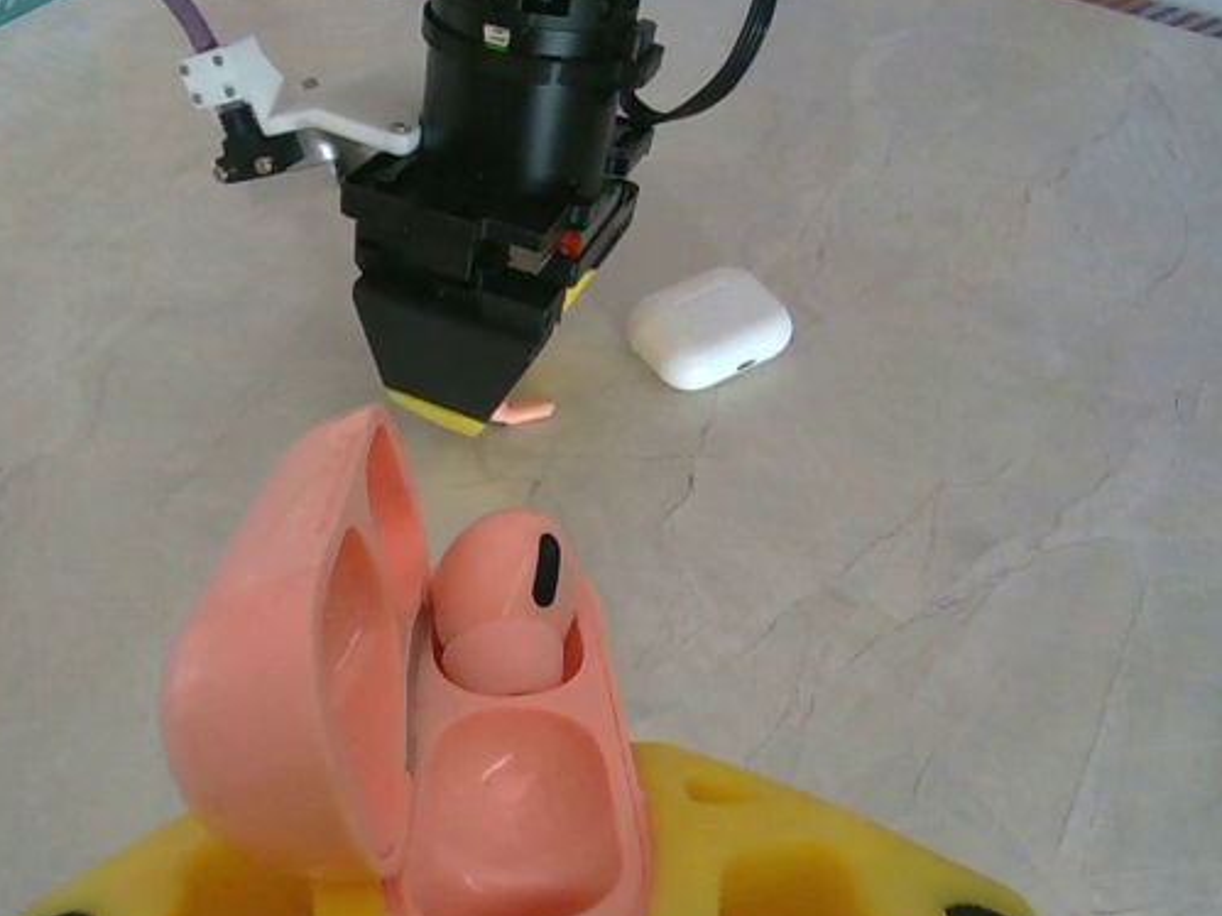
1. In the wrist camera image, does the salmon-pink charging case located at (503, 836) need to be moved right or left to be at the white case located at (704, 329)?
right
2. If the camera stays put, does the lid need to go right or left to end up horizontally centred?
right
3. Judging by the image, which way, down or up, should the salmon-pink charging case located at (503, 836) go to reach the lid?
up
4. With respect to the lid, where is the white case located at (704, 329) in depth from the camera: farther or closer?
farther
5. Camera-relative depth: does the salmon-pink charging case located at (503, 836) move closer or farther to get to the white case located at (704, 329)?
farther
6. Is the white case located at (704, 329) narrow enough to fit between gripper fingers that open to 10 centimeters?
Yes
7. From the white case located at (704, 329), which vertical direction in the image leads to the salmon-pink charging case located at (503, 836)? Say up or down.
down
